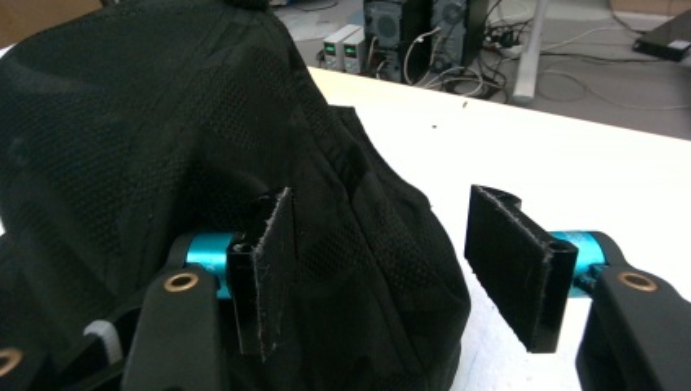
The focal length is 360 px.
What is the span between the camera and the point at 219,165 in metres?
0.085

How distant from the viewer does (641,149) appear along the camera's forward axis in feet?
0.678

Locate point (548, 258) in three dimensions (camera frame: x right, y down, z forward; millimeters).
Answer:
(38, 12, 66)

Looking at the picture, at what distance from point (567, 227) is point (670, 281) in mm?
41

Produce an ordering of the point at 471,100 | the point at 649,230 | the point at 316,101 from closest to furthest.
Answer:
1. the point at 316,101
2. the point at 649,230
3. the point at 471,100

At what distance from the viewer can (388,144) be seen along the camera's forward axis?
8.97 inches

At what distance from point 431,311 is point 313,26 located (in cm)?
237.4

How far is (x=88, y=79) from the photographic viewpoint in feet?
0.304

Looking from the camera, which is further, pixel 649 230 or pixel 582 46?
pixel 582 46

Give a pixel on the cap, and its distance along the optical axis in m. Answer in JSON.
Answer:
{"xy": [162, 147], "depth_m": 0.081}

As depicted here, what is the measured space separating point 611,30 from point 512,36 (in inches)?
19.92

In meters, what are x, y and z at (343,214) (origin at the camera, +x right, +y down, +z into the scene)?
(-0.001, 0.005, 0.097)

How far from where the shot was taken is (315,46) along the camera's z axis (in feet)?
6.488

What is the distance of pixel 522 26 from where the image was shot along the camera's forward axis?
5.895ft

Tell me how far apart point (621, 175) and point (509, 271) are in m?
0.159

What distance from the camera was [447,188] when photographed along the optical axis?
0.636ft

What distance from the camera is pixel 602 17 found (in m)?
1.835

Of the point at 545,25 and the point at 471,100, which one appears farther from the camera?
the point at 545,25
